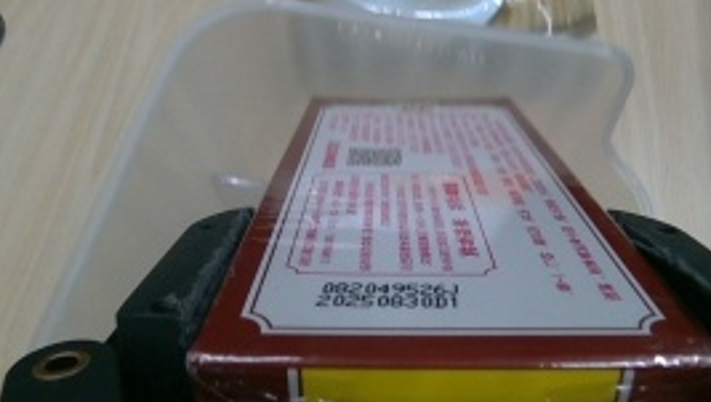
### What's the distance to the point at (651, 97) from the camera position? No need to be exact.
10 in.

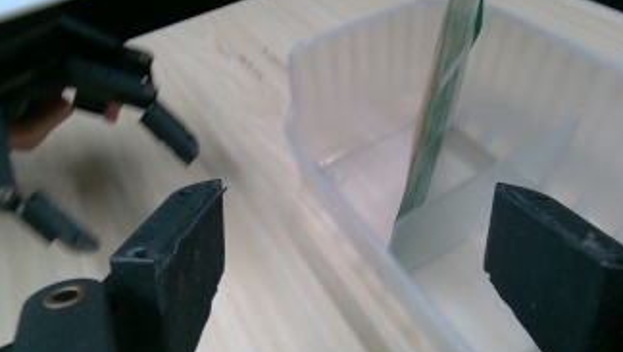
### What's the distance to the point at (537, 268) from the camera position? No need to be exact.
3 in.

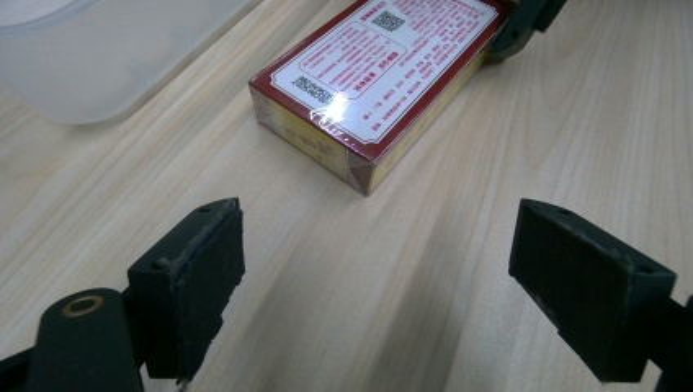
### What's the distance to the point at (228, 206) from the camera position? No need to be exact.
3 in.

